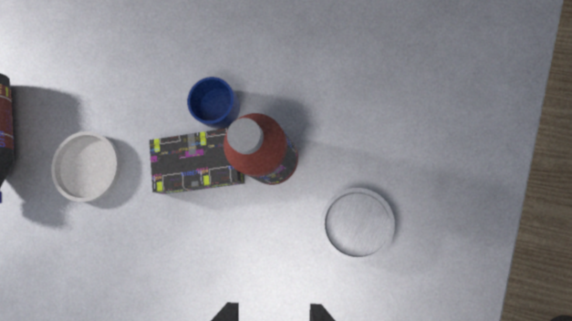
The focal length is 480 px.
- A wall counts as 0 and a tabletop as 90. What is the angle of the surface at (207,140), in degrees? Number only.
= 90
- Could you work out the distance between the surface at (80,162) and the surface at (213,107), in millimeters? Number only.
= 180
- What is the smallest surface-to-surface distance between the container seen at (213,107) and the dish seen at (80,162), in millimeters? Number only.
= 108
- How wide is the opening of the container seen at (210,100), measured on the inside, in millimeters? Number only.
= 48
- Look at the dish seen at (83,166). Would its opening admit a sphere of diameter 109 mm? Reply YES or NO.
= NO
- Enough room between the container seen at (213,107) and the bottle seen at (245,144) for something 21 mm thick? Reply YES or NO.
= YES
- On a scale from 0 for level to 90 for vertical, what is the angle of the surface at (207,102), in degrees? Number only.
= 1
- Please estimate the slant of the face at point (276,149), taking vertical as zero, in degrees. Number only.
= 33
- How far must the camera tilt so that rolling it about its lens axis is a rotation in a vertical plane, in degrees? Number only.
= 77
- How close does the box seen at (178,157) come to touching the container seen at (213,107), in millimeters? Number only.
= 6
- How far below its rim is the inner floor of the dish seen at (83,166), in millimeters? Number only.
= 10
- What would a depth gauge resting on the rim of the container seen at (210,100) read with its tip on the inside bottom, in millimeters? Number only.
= 30
